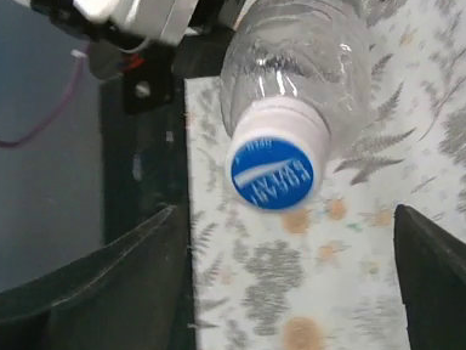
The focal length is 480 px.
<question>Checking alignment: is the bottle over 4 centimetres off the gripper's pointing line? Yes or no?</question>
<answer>No.</answer>
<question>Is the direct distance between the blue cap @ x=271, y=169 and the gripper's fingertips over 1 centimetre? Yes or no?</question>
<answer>Yes.</answer>
